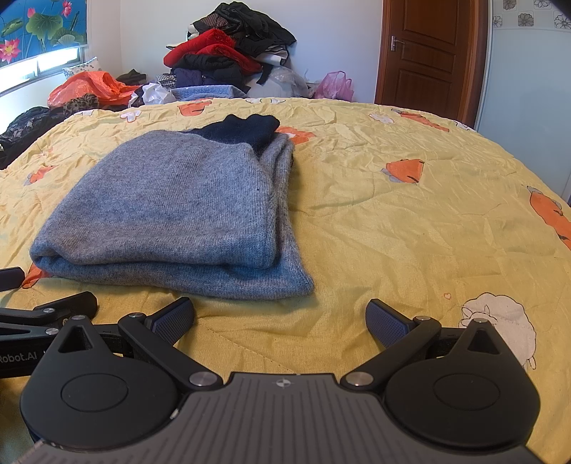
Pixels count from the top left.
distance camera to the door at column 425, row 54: 164.7 centimetres.
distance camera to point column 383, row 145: 37.9 centimetres.
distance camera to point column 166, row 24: 179.0 centimetres.
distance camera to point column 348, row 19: 163.1 centimetres.
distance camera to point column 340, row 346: 12.8 centimetres.
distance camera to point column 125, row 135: 43.0 centimetres.
